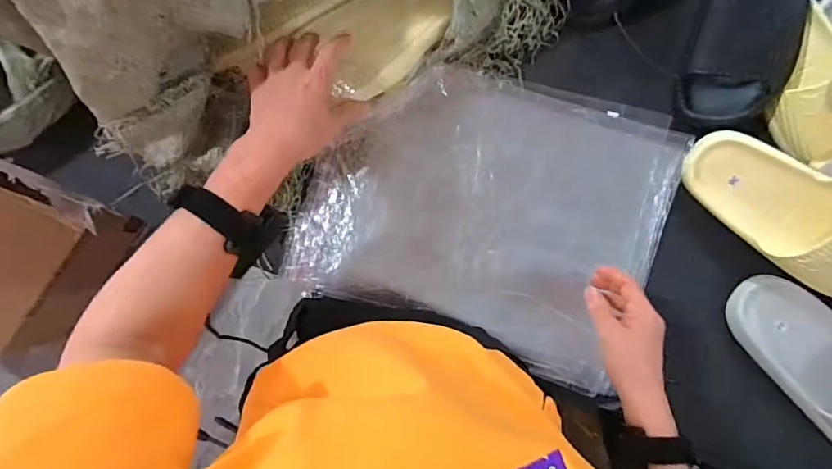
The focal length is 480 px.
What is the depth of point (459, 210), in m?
0.54
